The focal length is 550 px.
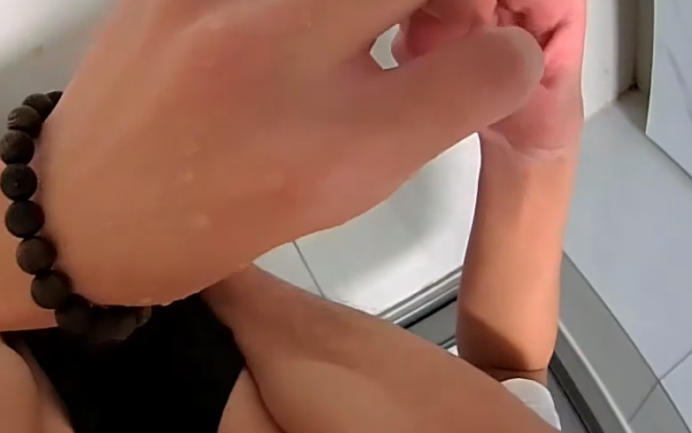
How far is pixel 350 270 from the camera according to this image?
835 mm

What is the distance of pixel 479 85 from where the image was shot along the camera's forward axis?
106 millimetres

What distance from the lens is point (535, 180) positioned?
0.274 m

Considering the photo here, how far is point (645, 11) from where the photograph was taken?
25.09 inches

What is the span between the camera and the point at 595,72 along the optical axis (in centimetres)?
68.6

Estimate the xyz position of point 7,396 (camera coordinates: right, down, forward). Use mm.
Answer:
(-132, 77, 183)

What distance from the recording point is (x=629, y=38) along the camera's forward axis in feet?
2.160

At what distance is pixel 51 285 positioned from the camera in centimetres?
11.9

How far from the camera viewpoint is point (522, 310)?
363mm

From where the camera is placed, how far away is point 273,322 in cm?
35.9
